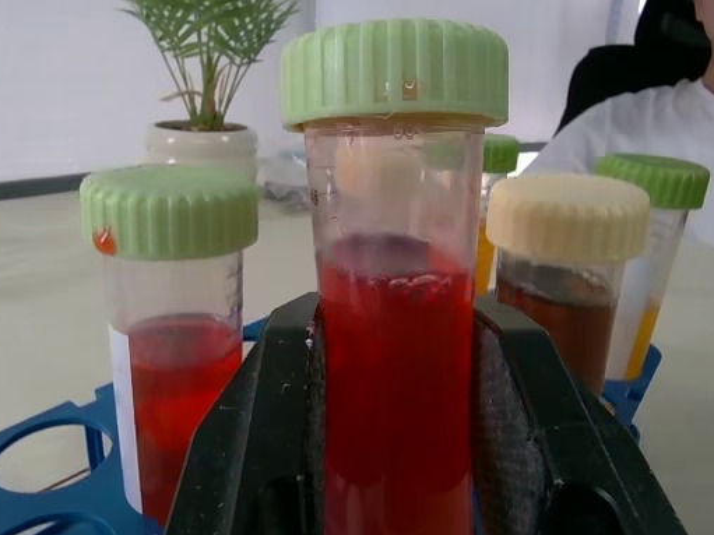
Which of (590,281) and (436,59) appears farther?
(590,281)

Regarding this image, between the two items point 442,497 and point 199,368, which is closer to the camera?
point 442,497

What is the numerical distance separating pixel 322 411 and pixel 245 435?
19 millimetres

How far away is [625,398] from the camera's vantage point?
0.605ft

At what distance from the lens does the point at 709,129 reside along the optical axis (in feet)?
2.71

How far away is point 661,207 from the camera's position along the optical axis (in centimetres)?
17.2

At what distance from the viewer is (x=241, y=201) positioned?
0.346 ft

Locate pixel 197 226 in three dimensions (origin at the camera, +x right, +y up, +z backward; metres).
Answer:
(-0.029, 0.007, -0.098)

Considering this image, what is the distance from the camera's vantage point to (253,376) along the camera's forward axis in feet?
0.23

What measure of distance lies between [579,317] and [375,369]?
0.227 ft

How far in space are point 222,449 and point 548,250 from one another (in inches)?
3.41

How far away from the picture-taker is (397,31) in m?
0.07

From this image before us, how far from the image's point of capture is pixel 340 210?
80 millimetres

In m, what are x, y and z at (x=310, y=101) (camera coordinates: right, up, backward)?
(-0.006, 0.023, -0.075)

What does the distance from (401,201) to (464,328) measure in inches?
0.87

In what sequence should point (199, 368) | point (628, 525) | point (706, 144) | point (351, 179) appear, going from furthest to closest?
1. point (706, 144)
2. point (199, 368)
3. point (351, 179)
4. point (628, 525)

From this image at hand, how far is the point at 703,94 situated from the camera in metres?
0.84

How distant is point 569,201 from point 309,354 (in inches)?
2.98

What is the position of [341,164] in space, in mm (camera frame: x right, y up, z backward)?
(-2, 15, -77)

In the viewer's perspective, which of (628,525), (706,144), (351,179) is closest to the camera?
(628,525)

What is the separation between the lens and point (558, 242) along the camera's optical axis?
0.12 m

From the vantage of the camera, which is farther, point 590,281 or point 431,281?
point 590,281
